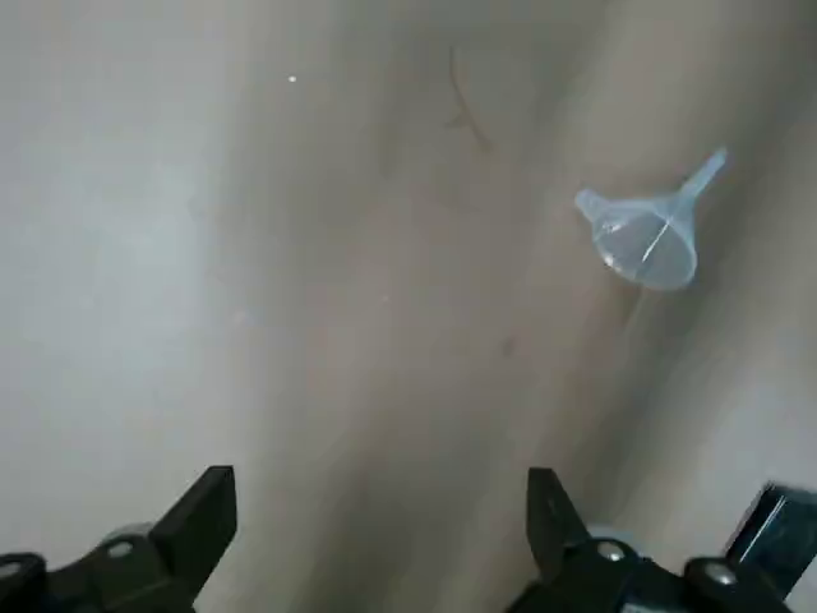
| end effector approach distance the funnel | 11.8in |
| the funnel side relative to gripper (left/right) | Right |
